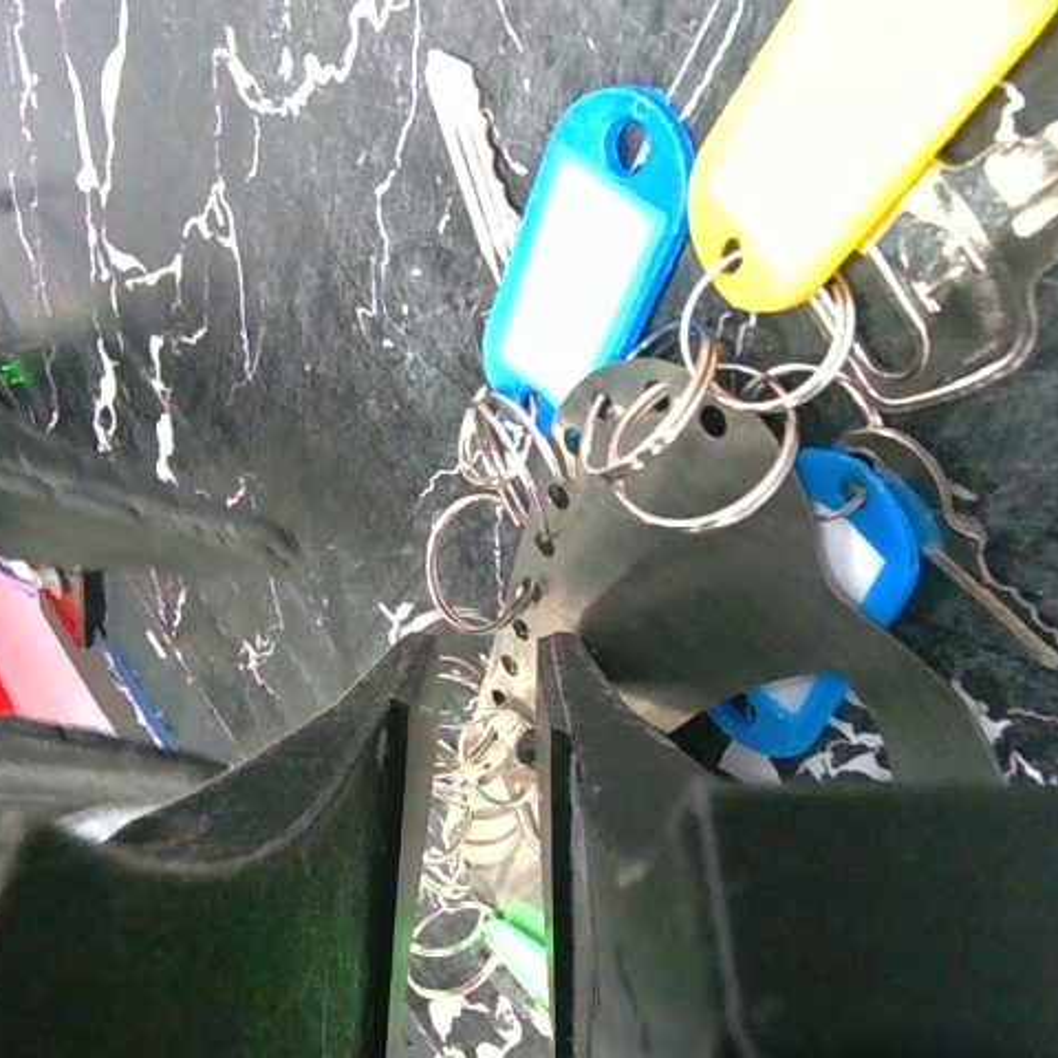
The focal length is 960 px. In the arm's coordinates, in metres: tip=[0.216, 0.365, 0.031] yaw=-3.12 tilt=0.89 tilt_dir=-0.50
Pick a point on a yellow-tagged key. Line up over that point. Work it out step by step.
Yellow-tagged key: pixel (871, 76)
Where the gripper would land: (530, 627)
Error right in the picture ≈ 0.047 m
Error up in the picture ≈ 0.082 m
Picture right, in the arm's axes = (cos(yaw), sin(yaw)) = (cos(-3.12), sin(-3.12)) = (-1.000, -0.022)
Picture up, in the arm's axes = (-sin(yaw), cos(yaw)) = (0.022, -1.000)
Move = error right × picture right + error up × picture up = 0.047 × (-1.000, -0.022) + 0.082 × (0.022, -1.000) = (-0.045, -0.083) m
Goal = tip + move = (0.216, 0.365) + (-0.045, -0.083) = (0.171, 0.282) m
Length of the move = √((-0.045)² + (-0.083)²) = 0.094 m
Lined up before the move (within 0.02 m)? 0.094 ≥ 0.02, so no
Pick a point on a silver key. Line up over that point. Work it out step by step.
Silver key: pixel (878, 441)
Where the gripper would land: (530, 627)
Error right in the picture ≈ 0.051 m
Error up in the picture ≈ 0.046 m
Picture right, in the arm's axes = (cos(yaw), sin(yaw)) = (cos(-3.12), sin(-3.12)) = (-1.000, -0.022)
Picture up, in the arm's axes = (-sin(yaw), cos(yaw)) = (0.022, -1.000)
Move = error right × picture right + error up × picture up = 0.051 × (-1.000, -0.022) + 0.046 × (0.022, -1.000) = (-0.050, -0.047) m
Goal = tip + move = (0.216, 0.365) + (-0.050, -0.047) = (0.166, 0.318) m
Length of the move = √((-0.050)² + (-0.047)²) = 0.069 m
Lined up before the move (within 0.02 m)? 0.069 ≥ 0.02, so no
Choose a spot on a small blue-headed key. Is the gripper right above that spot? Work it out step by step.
Small blue-headed key: pixel (605, 210)
Where the gripper would land: (530, 627)
Error right in the picture ≈ 0.014 m
Error up in the picture ≈ 0.067 m
Picture right, in the arm's axes = (cos(yaw), sin(yaw)) = (cos(-3.12), sin(-3.12)) = (-1.000, -0.022)
Picture up, in the arm's axes = (-sin(yaw), cos(yaw)) = (0.022, -1.000)
Move = error right × picture right + error up × picture up = 0.014 × (-1.000, -0.022) + 0.067 × (0.022, -1.000) = (-0.013, -0.067) m
Goal = tip + move = (0.216, 0.365) + (-0.013, -0.067) = (0.203, 0.298) m
Length of the move = √((-0.013)² + (-0.067)²) = 0.068 m
Lined up (within 0.02 m)? 0.068 ≥ 0.02, so no
